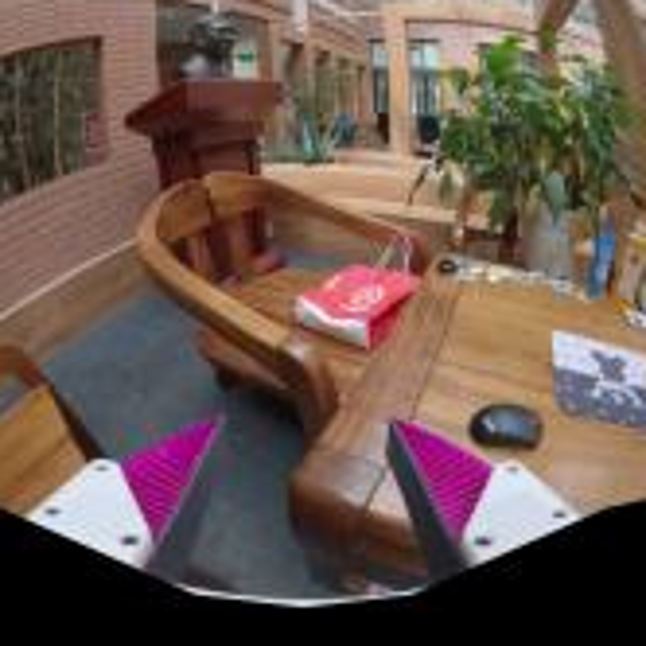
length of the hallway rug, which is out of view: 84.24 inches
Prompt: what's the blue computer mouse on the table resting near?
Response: the mouse is black, not blue; it's near a mouse pad

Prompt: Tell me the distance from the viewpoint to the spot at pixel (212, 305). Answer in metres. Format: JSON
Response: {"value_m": 0.596}

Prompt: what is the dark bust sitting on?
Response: a reddish-brown pedestal

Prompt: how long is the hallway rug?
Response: 84.24 inches

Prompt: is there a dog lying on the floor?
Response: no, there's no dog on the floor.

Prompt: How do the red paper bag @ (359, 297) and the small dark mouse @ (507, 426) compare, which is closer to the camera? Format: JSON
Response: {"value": "small dark mouse"}

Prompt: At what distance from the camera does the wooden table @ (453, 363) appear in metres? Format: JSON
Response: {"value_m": 0.478}

